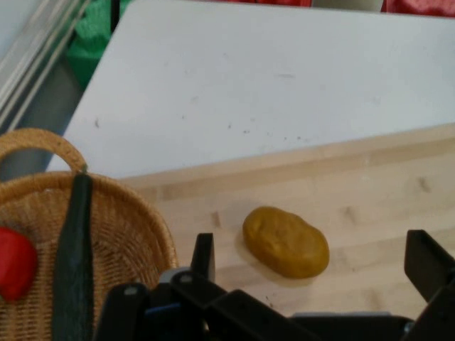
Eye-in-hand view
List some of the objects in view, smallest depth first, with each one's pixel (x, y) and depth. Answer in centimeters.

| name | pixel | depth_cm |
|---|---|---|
| green cucumber | [72, 285] | 38.3 |
| red tomato | [18, 257] | 42.1 |
| brown potato | [281, 240] | 42.2 |
| wicker basket | [131, 241] | 47.5 |

